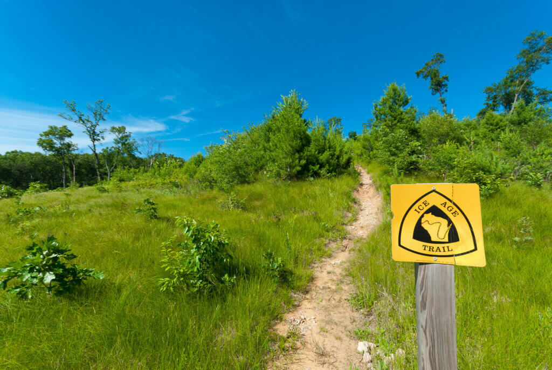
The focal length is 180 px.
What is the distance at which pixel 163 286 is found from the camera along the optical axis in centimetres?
244

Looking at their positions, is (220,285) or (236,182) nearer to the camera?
(220,285)

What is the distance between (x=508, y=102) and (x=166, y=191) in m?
59.3

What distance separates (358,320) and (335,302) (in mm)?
415

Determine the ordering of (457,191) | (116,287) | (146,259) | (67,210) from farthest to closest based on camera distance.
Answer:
1. (67,210)
2. (146,259)
3. (116,287)
4. (457,191)

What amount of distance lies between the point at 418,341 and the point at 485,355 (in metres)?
1.38

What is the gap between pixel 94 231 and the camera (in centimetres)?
422

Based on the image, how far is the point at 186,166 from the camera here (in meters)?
18.5

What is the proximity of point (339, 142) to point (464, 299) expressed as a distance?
9839 mm

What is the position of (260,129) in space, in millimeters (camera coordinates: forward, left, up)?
(12891, 1170, 4064)

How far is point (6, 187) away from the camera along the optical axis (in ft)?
18.0

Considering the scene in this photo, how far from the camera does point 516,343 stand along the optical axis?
168 cm

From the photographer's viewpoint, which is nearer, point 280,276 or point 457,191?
point 457,191

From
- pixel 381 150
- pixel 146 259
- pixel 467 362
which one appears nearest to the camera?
pixel 467 362

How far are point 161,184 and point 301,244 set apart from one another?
1165 centimetres

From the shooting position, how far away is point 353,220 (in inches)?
233

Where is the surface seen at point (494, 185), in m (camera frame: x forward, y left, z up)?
(4.91, -6.12, -0.02)

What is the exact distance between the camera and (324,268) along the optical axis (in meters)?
3.66

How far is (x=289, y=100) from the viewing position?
1007cm

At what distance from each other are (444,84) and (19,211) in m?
51.5

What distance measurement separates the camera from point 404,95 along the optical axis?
38.7ft

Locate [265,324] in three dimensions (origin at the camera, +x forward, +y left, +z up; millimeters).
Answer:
(2268, 136, -1803)

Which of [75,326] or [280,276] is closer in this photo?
[75,326]
